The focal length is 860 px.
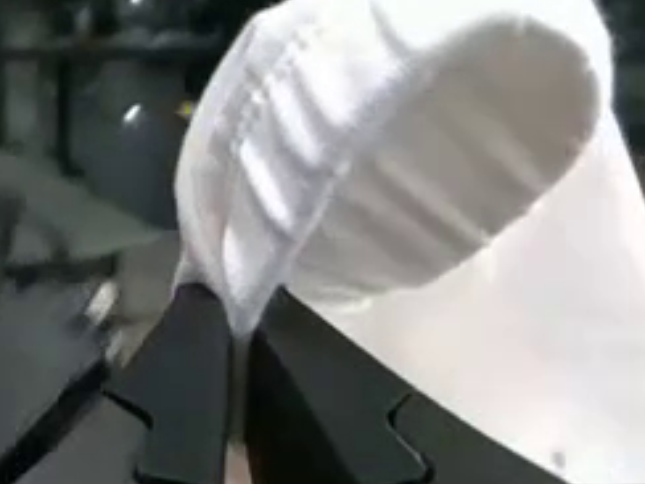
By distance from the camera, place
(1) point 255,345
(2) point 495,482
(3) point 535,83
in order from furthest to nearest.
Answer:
(3) point 535,83 → (1) point 255,345 → (2) point 495,482

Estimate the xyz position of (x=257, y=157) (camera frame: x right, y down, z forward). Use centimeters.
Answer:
(-0.8, -1.0, 10.4)

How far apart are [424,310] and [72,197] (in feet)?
3.723

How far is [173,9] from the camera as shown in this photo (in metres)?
3.556

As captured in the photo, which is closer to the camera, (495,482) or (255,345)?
(495,482)

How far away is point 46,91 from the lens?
11.446 ft

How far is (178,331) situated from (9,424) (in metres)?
0.118

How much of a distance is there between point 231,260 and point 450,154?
34 millimetres

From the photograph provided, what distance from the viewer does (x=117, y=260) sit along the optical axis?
3.461ft

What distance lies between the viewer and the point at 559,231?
134mm

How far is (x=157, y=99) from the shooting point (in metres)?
3.665

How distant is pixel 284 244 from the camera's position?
0.327ft

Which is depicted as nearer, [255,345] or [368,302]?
[255,345]

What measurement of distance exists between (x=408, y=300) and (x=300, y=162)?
0.108 ft

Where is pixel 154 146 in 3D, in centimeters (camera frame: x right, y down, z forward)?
(-75.2, -42.3, 373.8)

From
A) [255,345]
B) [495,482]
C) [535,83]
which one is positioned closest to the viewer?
[495,482]

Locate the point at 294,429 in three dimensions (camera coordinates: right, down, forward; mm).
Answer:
(-3, 16, 78)

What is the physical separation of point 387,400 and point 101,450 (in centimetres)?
2.5

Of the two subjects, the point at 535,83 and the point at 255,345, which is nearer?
the point at 255,345

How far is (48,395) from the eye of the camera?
7.64 inches

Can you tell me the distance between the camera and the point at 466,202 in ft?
0.389

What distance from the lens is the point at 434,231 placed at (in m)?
0.119

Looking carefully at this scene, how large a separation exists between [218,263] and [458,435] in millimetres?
40
